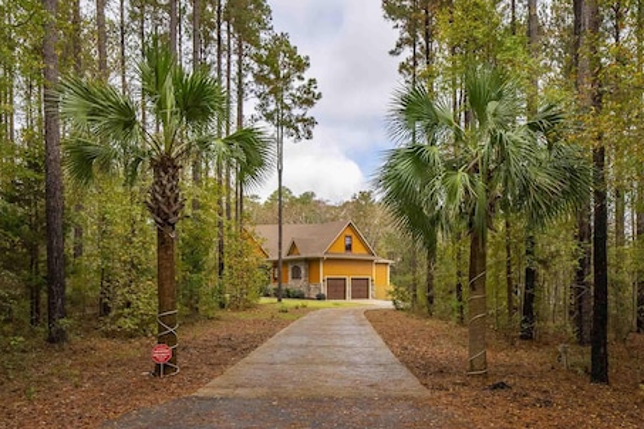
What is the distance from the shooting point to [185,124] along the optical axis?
7809 millimetres

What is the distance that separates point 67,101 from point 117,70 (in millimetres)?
12966

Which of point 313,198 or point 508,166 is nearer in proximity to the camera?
point 508,166

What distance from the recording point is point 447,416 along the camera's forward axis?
5526 mm

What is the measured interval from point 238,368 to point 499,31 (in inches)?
416

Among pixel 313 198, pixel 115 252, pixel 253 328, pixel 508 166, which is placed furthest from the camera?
pixel 313 198

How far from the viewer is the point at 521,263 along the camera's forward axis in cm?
1098

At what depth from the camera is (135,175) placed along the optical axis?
792 centimetres

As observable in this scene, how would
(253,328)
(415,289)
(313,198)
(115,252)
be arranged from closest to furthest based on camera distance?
1. (115,252)
2. (253,328)
3. (415,289)
4. (313,198)

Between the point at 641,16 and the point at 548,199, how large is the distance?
3122 millimetres

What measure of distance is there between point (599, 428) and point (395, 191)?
389 cm

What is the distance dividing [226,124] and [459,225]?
4.16 metres

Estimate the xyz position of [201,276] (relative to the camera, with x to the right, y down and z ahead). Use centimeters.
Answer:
(-351, 179, 1517)

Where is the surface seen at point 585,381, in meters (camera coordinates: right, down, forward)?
(4.00, 2.53, 7.54)

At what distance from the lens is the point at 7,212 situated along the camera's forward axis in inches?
407

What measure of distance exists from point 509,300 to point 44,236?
34.3 feet

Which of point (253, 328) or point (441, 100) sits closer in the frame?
point (441, 100)

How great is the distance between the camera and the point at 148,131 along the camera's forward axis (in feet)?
26.3

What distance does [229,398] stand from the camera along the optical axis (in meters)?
6.47

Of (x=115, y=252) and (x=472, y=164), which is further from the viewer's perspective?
(x=115, y=252)

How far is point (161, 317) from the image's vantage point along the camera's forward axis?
791 centimetres

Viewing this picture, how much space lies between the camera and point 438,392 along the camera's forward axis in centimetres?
669

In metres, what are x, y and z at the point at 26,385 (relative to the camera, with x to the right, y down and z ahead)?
(-4.01, 2.32, 7.32)
